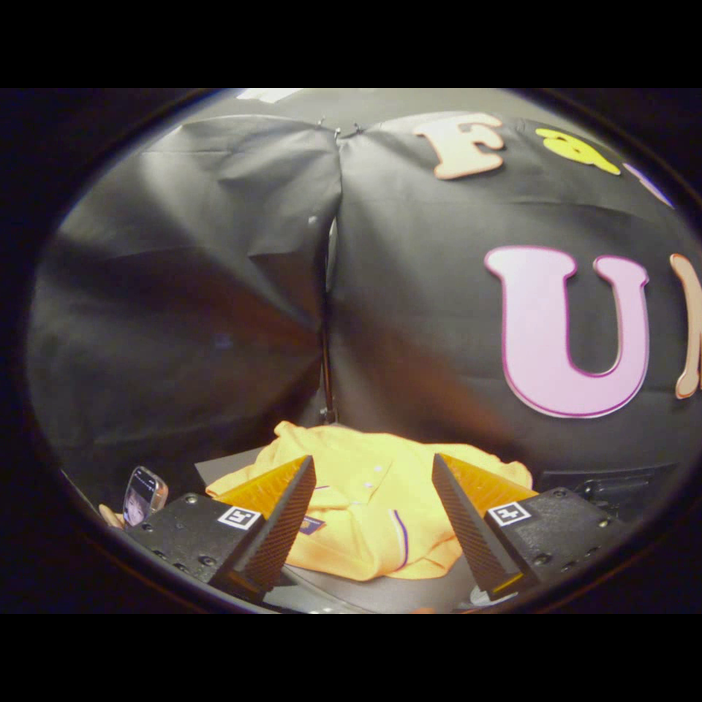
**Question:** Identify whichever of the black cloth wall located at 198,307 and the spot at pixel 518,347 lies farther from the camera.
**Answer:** The black cloth wall located at 198,307 sits farther back.

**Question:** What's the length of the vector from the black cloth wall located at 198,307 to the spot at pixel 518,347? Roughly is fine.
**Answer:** It's about 52 cm.

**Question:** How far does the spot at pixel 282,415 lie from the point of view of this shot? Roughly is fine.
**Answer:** Somewhere near 49 cm.

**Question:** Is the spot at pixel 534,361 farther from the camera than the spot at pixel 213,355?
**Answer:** no

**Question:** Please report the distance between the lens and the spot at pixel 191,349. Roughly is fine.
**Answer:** The camera is 35 cm from the spot at pixel 191,349.

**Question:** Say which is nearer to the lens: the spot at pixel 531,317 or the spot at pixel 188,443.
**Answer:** The spot at pixel 531,317 is in front.

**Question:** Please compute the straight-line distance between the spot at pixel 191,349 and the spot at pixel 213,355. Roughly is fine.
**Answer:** Straight line: 4 cm.

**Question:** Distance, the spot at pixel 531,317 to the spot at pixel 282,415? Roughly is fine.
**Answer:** approx 51 cm

